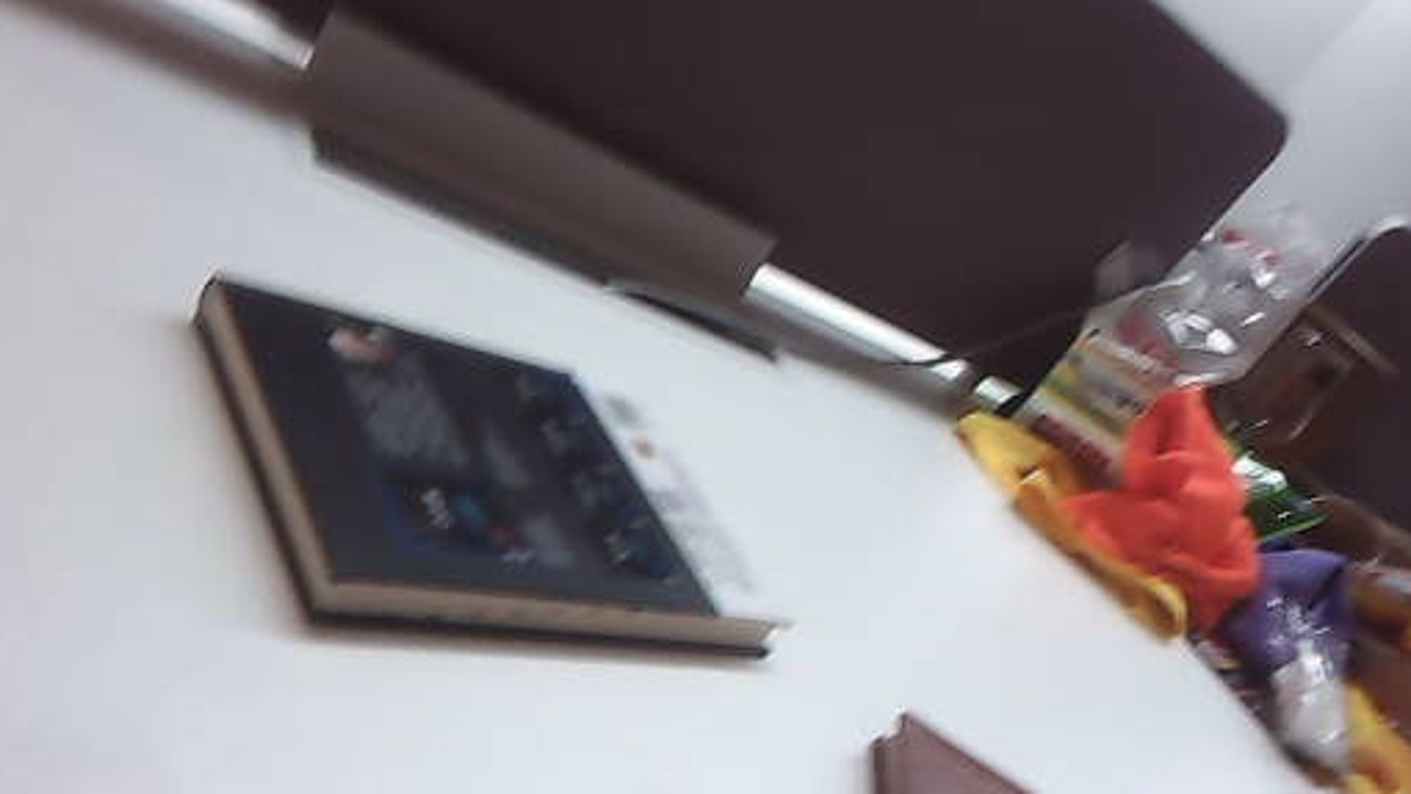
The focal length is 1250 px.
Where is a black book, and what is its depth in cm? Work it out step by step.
Location: (482, 471)
Edge pixels: (242, 437), (745, 581)
Apparent size = √((745 - 242)² + (581 - 437)²) = 523 px
Real size ≈ 23.8 cm
Depth = focal length × real size / apparent size = 1250 × 23.8 / 523 = 56.9 cm
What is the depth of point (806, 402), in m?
0.914
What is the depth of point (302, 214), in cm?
67.0
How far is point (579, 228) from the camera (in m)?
0.899
